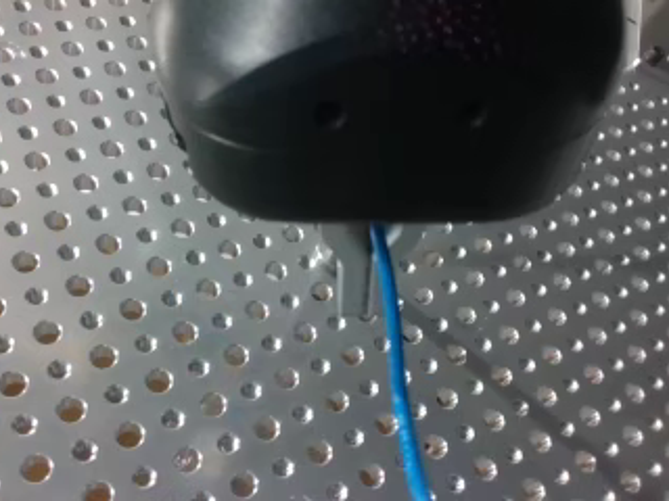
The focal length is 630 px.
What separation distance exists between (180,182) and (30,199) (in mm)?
56

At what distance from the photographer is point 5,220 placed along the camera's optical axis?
0.746 feet

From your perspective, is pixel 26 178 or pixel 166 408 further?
pixel 26 178

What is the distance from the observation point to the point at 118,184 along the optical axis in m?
0.249

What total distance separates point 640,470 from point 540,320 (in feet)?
0.230

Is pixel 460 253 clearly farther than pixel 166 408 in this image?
Yes

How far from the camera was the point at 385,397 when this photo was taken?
0.776 ft

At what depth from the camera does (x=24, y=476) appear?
18.7 cm

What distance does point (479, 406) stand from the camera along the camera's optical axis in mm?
247

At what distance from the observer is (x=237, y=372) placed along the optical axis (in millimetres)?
224

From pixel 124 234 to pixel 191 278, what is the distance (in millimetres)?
30

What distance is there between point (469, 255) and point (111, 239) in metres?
0.152

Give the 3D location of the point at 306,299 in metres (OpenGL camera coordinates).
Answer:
(-0.011, -0.019, -0.248)

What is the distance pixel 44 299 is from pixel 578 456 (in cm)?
20.8

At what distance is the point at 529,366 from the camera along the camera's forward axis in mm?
263

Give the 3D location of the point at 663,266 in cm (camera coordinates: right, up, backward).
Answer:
(16.3, -0.8, -32.0)

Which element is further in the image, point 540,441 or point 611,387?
point 611,387

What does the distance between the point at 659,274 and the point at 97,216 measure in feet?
0.859

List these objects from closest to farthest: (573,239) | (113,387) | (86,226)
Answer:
1. (113,387)
2. (86,226)
3. (573,239)

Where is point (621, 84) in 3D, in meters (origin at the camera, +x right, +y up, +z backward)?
(0.173, 0.100, -0.391)

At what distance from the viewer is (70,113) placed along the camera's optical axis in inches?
10.21

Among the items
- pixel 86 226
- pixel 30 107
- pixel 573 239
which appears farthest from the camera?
pixel 573 239

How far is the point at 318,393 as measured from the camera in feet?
0.752
